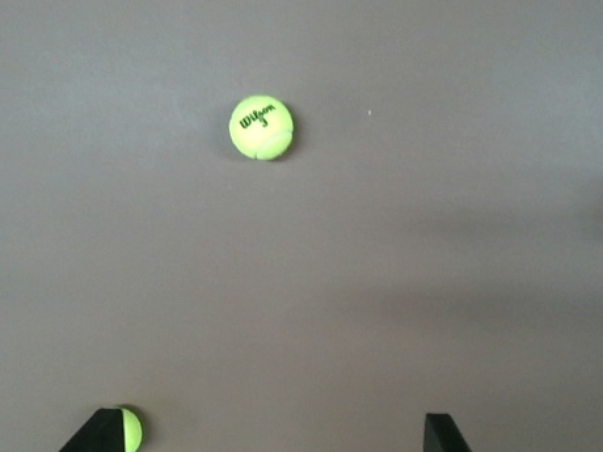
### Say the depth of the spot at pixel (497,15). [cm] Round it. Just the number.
57

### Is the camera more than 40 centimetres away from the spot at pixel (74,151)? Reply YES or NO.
YES.

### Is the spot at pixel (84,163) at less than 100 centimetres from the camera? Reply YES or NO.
YES.

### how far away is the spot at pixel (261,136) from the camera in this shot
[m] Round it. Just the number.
0.54

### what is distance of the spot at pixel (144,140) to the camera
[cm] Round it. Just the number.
60

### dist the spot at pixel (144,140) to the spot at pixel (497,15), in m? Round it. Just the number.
0.42

